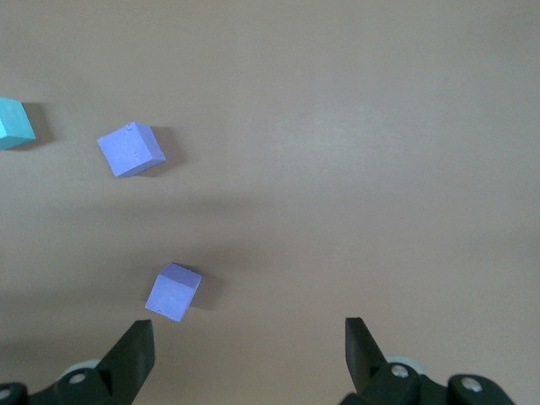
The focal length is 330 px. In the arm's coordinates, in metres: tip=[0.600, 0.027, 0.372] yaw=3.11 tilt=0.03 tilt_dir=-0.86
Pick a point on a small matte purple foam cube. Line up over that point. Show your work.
Small matte purple foam cube: at (177, 283)
Where the gripper would land: (268, 219)
Error right in the image: about -0.136 m
Error up in the image: about -0.086 m
Image right, in the arm's axes = (cos(yaw), sin(yaw)) = (cos(3.11), sin(3.11)) = (-1.000, 0.032)
Image up, in the arm's axes = (-sin(yaw), cos(yaw)) = (-0.032, -1.000)
Move = error right * image right + error up * image up = -0.136 * (-1.000, 0.032) + (-0.086) * (-0.032, -1.000) = (0.139, 0.082) m
Target = tip + move = (0.600, 0.027) + (0.139, 0.082) = (0.739, 0.109) m
Length of the move = sqrt(0.139^2 + 0.082^2) = 0.161 m
Lined up before moving (within 0.02 m)? 0.161 >= 0.02, so no
